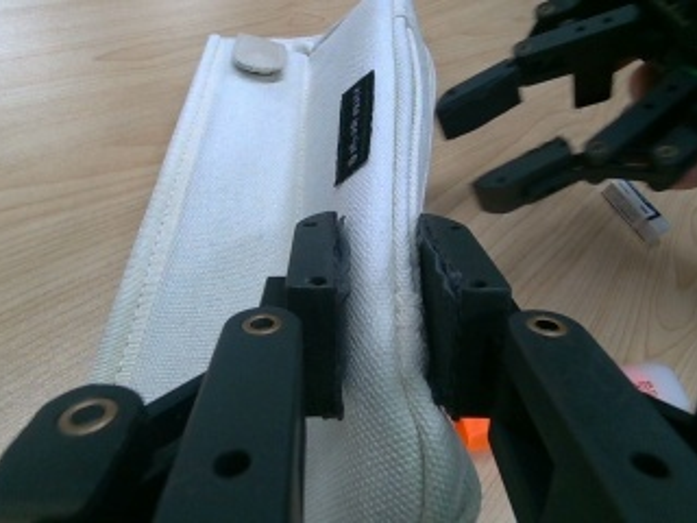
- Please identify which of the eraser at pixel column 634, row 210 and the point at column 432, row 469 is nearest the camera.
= point at column 432, row 469
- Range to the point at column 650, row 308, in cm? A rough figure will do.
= 26
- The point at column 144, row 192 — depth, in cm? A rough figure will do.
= 20
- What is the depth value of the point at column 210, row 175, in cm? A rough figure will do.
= 20
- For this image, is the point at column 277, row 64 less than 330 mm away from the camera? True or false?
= true
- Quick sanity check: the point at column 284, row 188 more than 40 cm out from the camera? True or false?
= false
